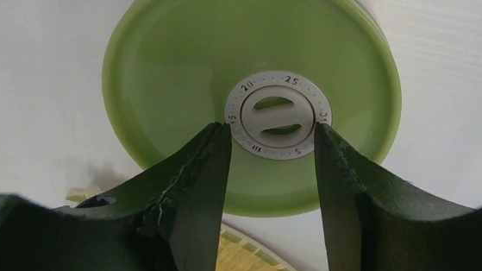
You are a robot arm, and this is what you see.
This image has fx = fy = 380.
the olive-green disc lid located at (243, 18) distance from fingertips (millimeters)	48
